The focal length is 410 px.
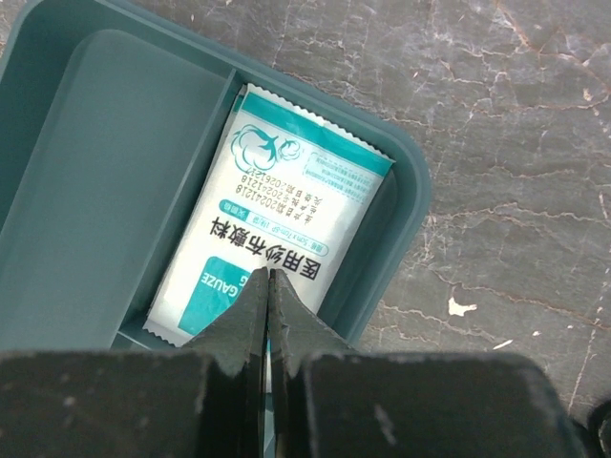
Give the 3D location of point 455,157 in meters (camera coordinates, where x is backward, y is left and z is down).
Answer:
(-0.163, -0.057, -0.027)

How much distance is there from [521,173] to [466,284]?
0.155 feet

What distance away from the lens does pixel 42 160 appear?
16.8 cm

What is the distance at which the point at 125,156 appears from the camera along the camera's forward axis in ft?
0.548

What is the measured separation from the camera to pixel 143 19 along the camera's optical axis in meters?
0.139

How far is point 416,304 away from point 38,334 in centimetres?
16.5

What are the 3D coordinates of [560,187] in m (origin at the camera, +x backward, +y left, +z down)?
(-0.163, -0.096, -0.016)

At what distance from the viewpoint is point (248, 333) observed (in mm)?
86

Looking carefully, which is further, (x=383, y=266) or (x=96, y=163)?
(x=96, y=163)

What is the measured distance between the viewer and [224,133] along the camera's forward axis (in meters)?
0.151

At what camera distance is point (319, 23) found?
0.527 ft

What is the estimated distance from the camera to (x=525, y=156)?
16.3 centimetres

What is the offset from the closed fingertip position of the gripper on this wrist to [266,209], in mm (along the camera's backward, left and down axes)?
(-4, 1, -25)

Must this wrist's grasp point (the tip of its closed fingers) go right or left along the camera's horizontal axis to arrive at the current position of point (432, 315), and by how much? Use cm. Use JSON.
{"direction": "right", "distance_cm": 6.4}

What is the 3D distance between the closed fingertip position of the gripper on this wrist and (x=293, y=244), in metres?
0.016

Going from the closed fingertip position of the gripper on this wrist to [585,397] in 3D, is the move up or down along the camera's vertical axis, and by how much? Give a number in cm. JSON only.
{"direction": "down", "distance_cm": 4.9}

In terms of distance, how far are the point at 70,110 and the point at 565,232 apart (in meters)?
0.204

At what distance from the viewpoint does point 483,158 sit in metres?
0.163

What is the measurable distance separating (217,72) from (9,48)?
73mm

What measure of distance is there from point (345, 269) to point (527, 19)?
11.5 centimetres

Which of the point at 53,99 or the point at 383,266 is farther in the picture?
the point at 53,99

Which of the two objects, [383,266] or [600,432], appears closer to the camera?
[383,266]

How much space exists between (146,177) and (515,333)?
0.161 m

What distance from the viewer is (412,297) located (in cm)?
16.8

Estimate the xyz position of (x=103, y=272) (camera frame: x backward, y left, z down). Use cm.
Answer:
(-17.1, 8.7, 1.9)
